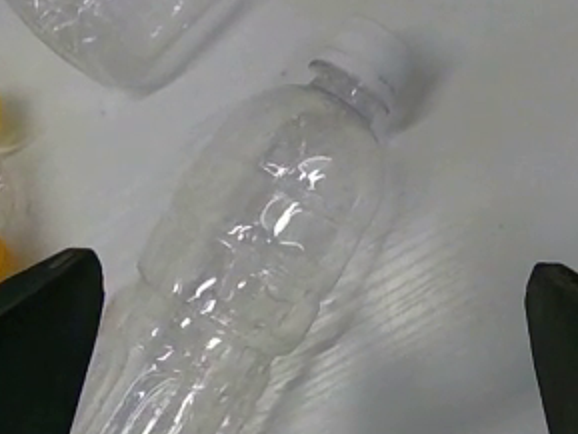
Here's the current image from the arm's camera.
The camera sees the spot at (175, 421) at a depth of 30.3 centimetres.
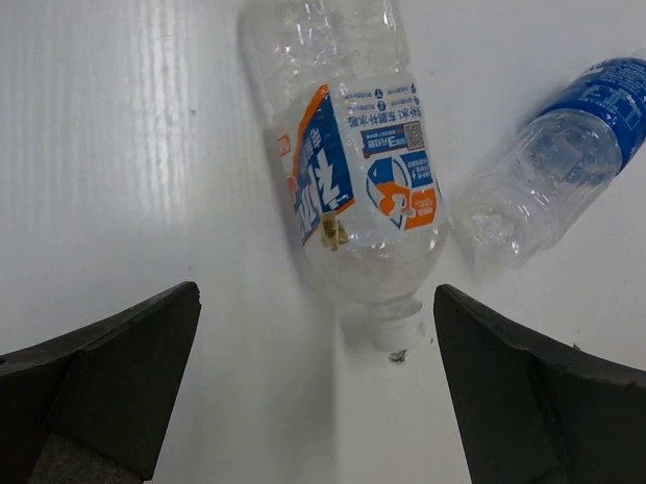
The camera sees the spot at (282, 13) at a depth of 22.2 centimetres.
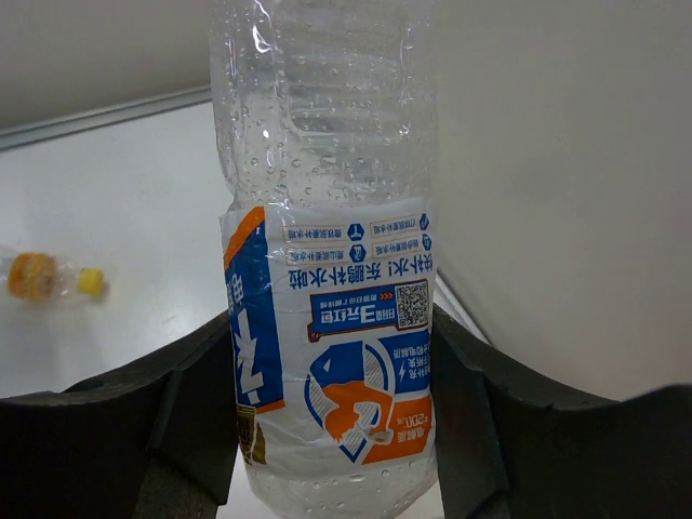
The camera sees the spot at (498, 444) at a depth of 6.3 centimetres.
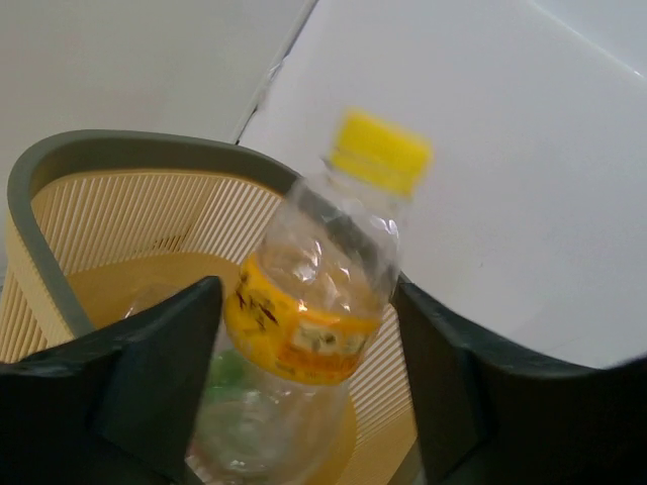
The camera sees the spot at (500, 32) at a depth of 42.0 centimetres.
